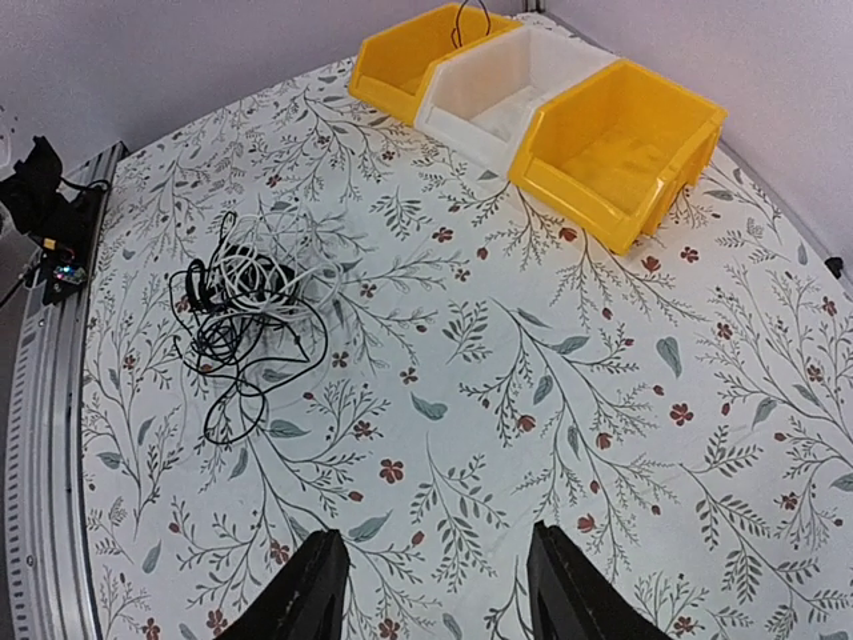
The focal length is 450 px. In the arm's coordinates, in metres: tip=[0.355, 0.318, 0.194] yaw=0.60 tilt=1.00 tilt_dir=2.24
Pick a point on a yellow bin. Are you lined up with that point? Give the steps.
Yellow bin: pixel (608, 154)
Spot straight below the gripper: (471, 560)
Offset right in the image ≈ 0.161 m
Offset up in the image ≈ 0.341 m
Image right, in the arm's axes = (cos(yaw), sin(yaw)) = (cos(0.60), sin(0.60)) = (0.825, 0.565)
Image up, in the arm's axes = (-sin(yaw), cos(yaw)) = (-0.565, 0.825)
Move = offset right × image right + offset up × image up = 0.161 × (0.825, 0.565) + 0.341 × (-0.565, 0.825) = (-0.060, 0.372) m
New position = tip + move = (0.355, 0.318) + (-0.060, 0.372) = (0.295, 0.690) m
Length of the move = √((-0.060)² + 0.372²) = 0.377 m
Lined up (within 0.02 m)? 0.377 ≥ 0.02, so no
